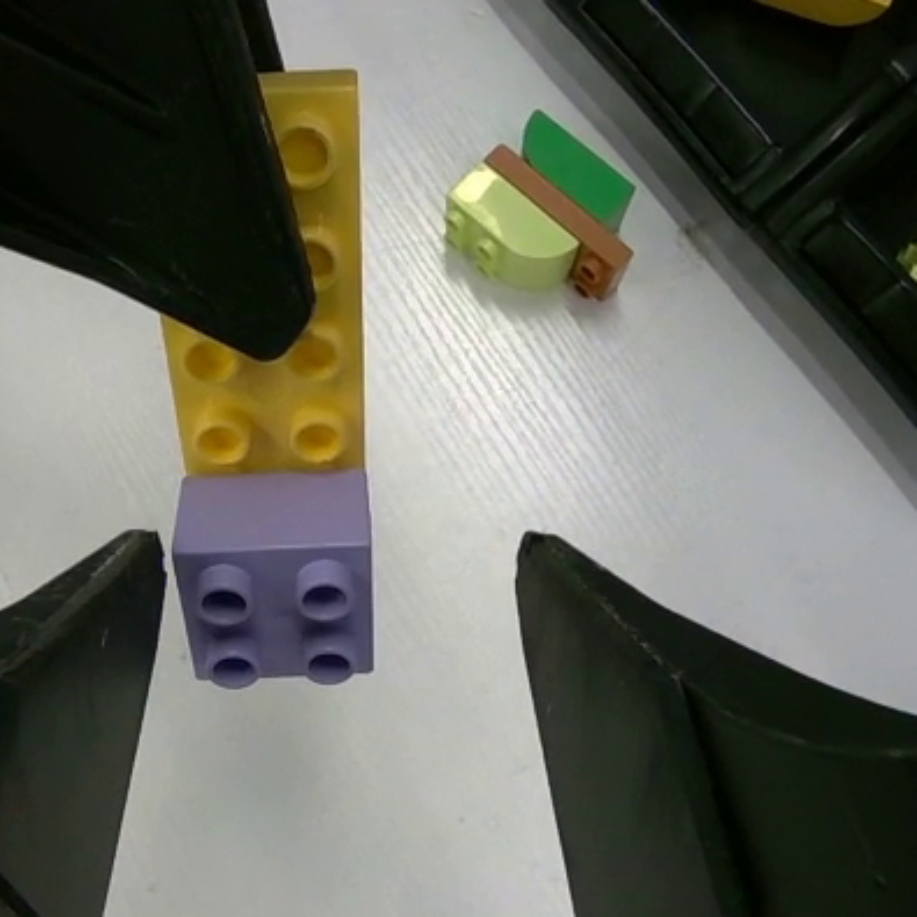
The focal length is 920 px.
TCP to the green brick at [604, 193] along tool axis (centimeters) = 19
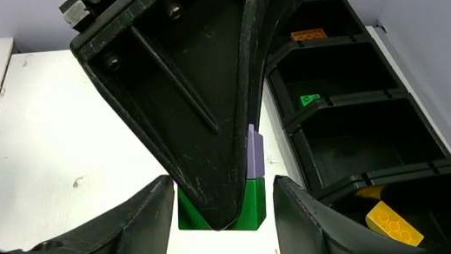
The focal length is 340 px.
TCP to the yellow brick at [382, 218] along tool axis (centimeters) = 12
